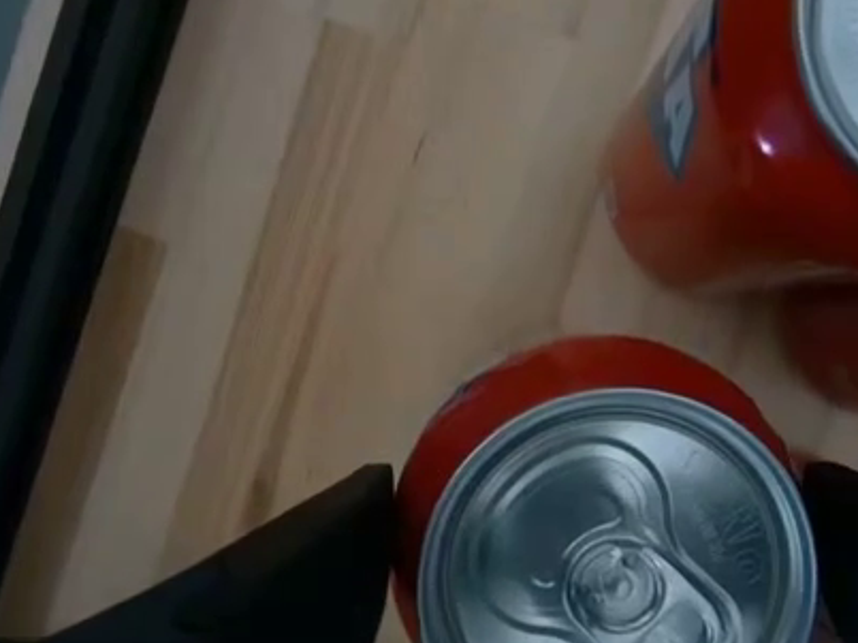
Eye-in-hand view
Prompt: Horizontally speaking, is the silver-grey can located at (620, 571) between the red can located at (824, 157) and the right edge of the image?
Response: No.

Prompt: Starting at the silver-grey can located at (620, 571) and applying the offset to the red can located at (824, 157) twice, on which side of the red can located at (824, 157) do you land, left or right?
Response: Right.

